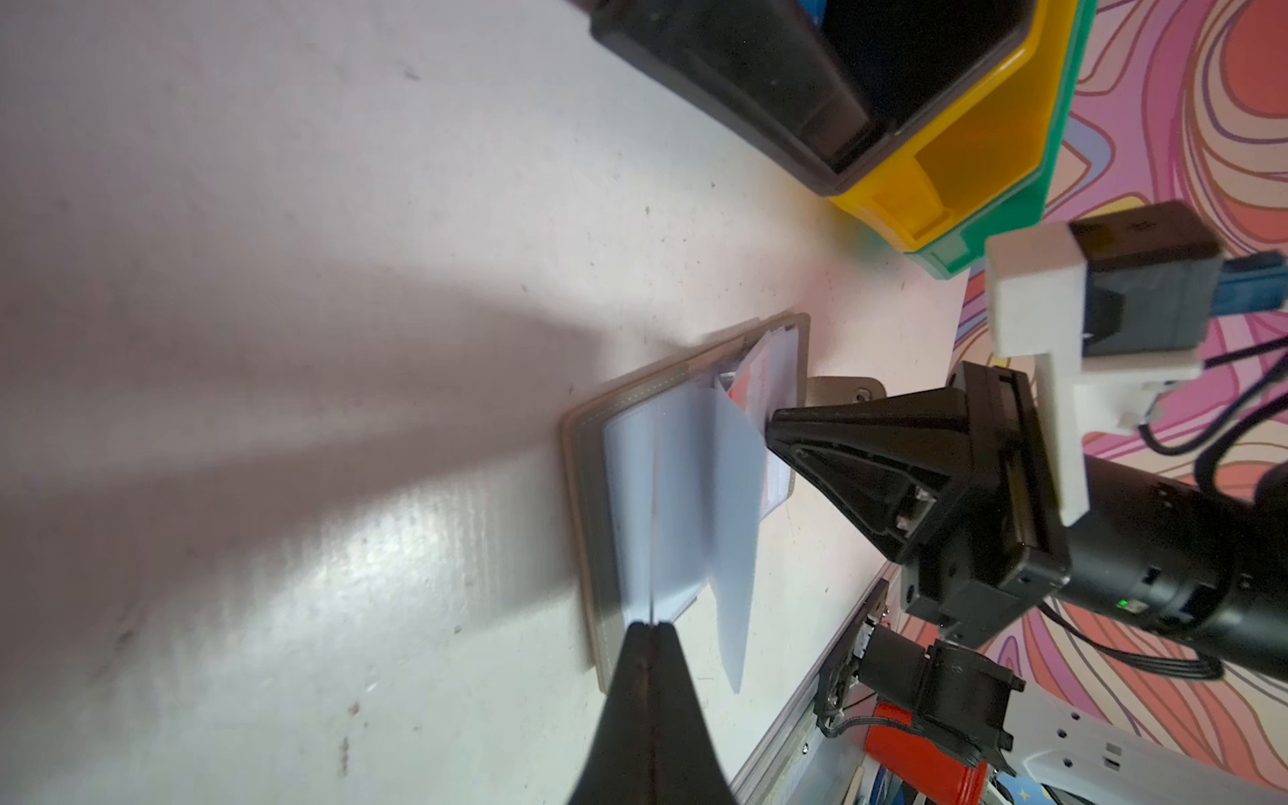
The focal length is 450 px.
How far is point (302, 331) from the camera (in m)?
0.08
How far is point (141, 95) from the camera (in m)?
0.06
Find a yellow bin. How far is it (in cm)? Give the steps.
Position in the image: (914, 216)
Opposite edges: (881, 235), (1064, 59)
Span in the image = sqrt((1064 - 881)^2 + (235 - 59)^2) = 254 px
Real span ≈ 11.6 cm
Distance = focal length * real span / span in the image = 450 * 11.6 / 254 = 20.6 cm
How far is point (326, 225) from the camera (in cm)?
8.1
